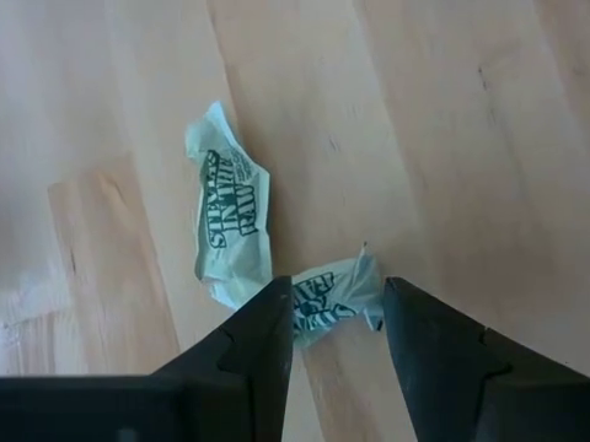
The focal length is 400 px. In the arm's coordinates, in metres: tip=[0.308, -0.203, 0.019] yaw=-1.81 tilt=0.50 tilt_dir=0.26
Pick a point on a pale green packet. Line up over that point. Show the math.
Pale green packet: pixel (232, 240)
Going straight down, the gripper lands at: (343, 292)
Error right in the image ≈ -0.035 m
Error up in the image ≈ 0.015 m
Image right, in the arm's axes = (cos(yaw), sin(yaw)) = (cos(-1.81), sin(-1.81)) = (-0.237, -0.972)
Image up, in the arm's axes = (-sin(yaw), cos(yaw)) = (0.972, -0.237)
Move = error right * image right + error up * image up = -0.035 * (-0.237, -0.972) + 0.015 * (0.972, -0.237) = (0.023, 0.030) m
New position = tip + move = (0.308, -0.203) + (0.023, 0.030) = (0.331, -0.173) m
Length of the move = sqrt(0.023^2 + 0.030^2) = 0.038 m
Lined up before moving (within 0.02 m)? 0.038 >= 0.02, so no
